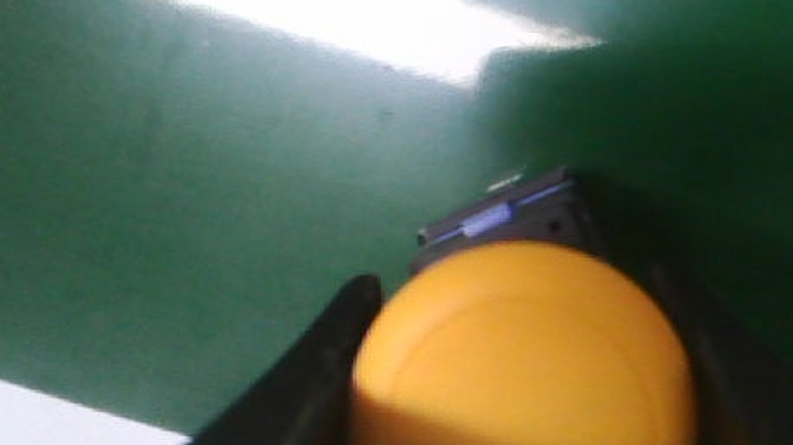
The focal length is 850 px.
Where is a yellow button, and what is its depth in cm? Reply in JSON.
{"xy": [525, 406], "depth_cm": 8.3}
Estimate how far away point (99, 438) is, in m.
0.19
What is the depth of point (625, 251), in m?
0.16
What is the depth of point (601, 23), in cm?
15.6
